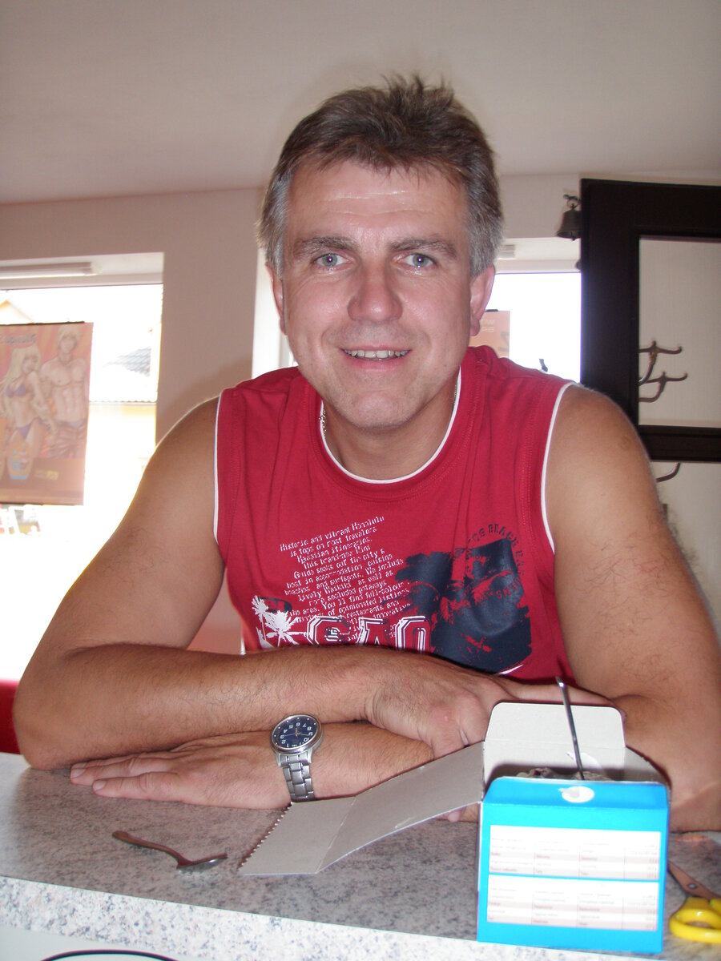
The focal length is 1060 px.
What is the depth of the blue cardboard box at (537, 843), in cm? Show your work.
Endpoints: (240, 865), (664, 892)
Physical size ≈ 25.0 cm
Size in pixels = √((664 - 240)² + (892 - 865)²) = 425 px
Depth = focal length · physical size / size in pixels = 1060 · 25.0 / 425 = 62.4 cm
